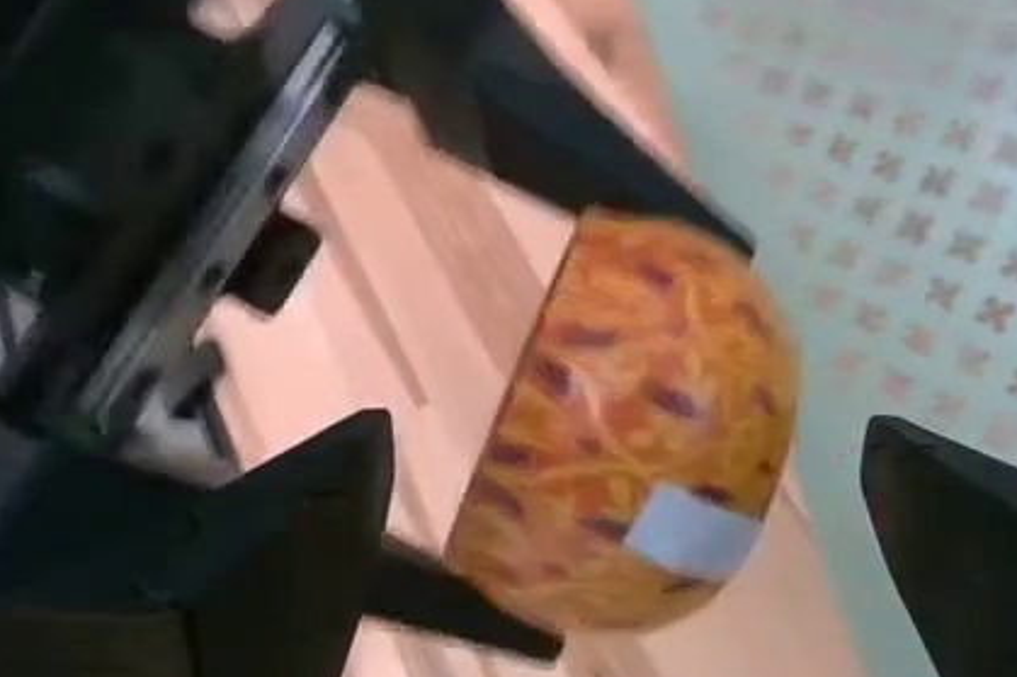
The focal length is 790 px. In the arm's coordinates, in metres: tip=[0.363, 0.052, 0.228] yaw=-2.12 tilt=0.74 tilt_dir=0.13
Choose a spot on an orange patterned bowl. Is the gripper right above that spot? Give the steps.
Orange patterned bowl: pixel (634, 418)
Going straight down, the gripper lands at: (633, 445)
Offset right in the image ≈ 0.006 m
Offset up in the image ≈ 0.003 m
Image right, in the arm's axes = (cos(yaw), sin(yaw)) = (cos(-2.12), sin(-2.12)) = (-0.522, -0.853)
Image up, in the arm's axes = (-sin(yaw), cos(yaw)) = (0.853, -0.522)
Move = offset right · image right + offset up · image up = 0.006 · (-0.522, -0.853) + 0.003 · (0.853, -0.522) = (-0.001, -0.007) m
Goal = tip + move = (0.363, 0.052) + (-0.001, -0.007) = (0.362, 0.045) m
Length of the move = √((-0.001)² + (-0.007)²) = 0.007 m
Lined up (within 0.02 m)? 0.007 < 0.02, so yes
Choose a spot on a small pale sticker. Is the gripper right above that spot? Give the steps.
Small pale sticker: pixel (685, 527)
Going straight down, the gripper lands at: (633, 445)
Offset right in the image ≈ 0.011 m
Offset up in the image ≈ -0.010 m
Image right, in the arm's axes = (cos(yaw), sin(yaw)) = (cos(-2.12), sin(-2.12)) = (-0.522, -0.853)
Image up, in the arm's axes = (-sin(yaw), cos(yaw)) = (0.853, -0.522)
Move = offset right · image right + offset up · image up = 0.011 · (-0.522, -0.853) + (-0.010) · (0.853, -0.522) = (-0.014, -0.004) m
Goal = tip + move = (0.363, 0.052) + (-0.014, -0.004) = (0.349, 0.048) m
Length of the move = √((-0.014)² + (-0.004)²) = 0.015 m
Lined up (within 0.02 m)? 0.015 < 0.02, so yes
